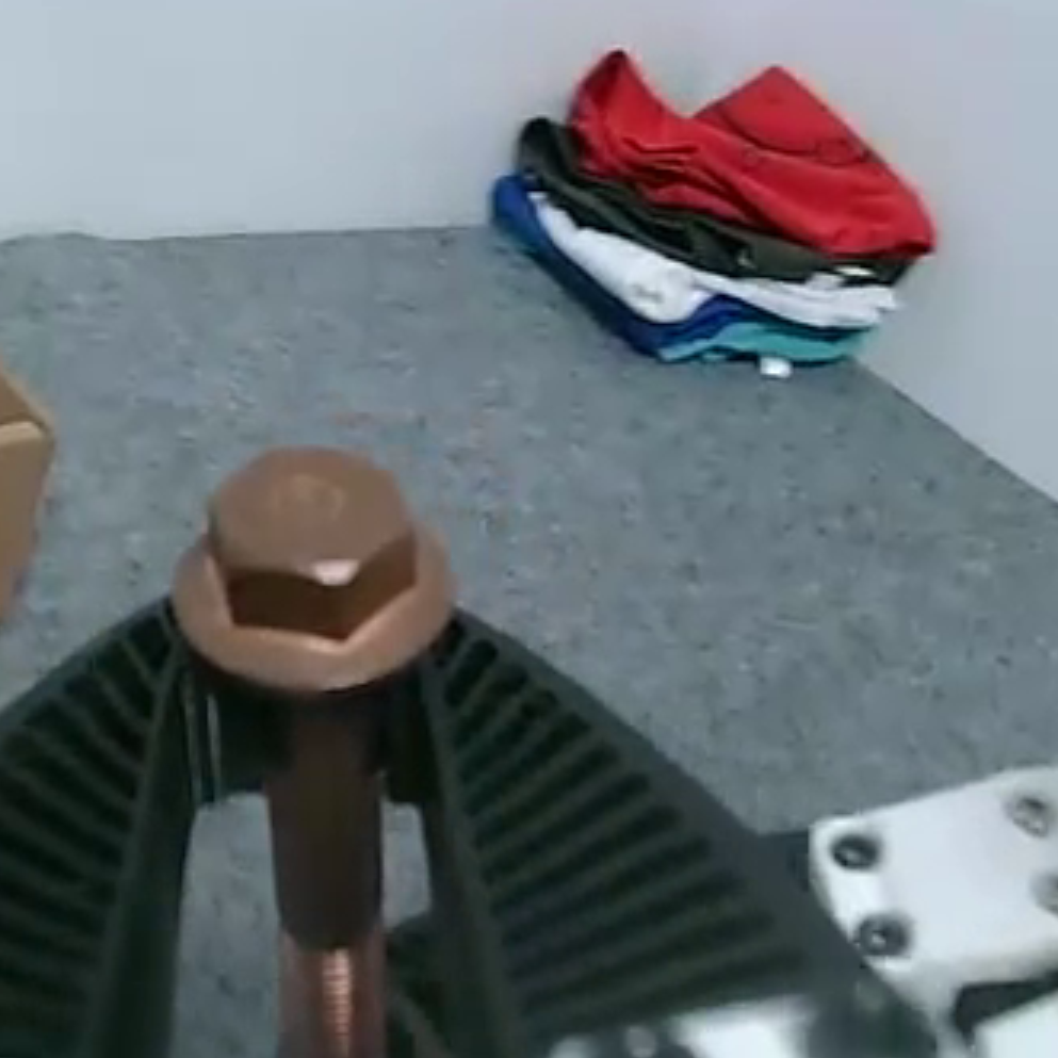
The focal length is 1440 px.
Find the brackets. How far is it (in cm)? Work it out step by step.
Position in the image: (944, 890)
Edges: (984, 782), (1036, 973)
Size in pixels = sqrt((1036 - 984)^2 + (973 - 782)^2) = 198 px
Physical size ≈ 2.1 cm
Depth = focal length * physical size / size in pixels = 1440 * 2.1 / 198 = 15.3 cm
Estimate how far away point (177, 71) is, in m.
0.612
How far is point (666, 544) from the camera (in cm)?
55.6
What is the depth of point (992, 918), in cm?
14.4
